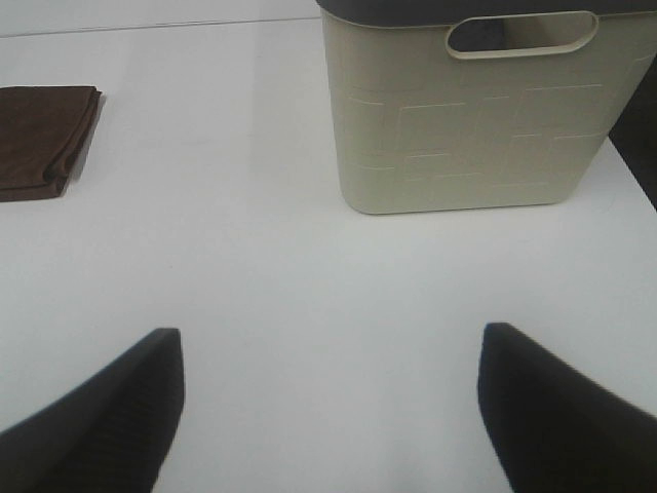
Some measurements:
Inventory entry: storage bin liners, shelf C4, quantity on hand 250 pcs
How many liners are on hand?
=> 250 pcs
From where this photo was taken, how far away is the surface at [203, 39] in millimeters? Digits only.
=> 669
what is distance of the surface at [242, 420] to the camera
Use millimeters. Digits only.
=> 350
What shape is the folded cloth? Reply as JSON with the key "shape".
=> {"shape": "rectangular"}
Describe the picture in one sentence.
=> A wrist-camera view shows two dark gripper fingers over a white surface, with a folded brown cloth at the left and a beige plastic container with a dark top at the upper right.
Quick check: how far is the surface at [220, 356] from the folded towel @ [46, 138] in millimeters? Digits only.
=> 312
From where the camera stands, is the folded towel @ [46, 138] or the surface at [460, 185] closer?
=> surface at [460, 185]
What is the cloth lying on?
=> The cloth is lying on a white surface.
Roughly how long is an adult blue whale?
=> An adult blue whale is usually about 25 metres long.
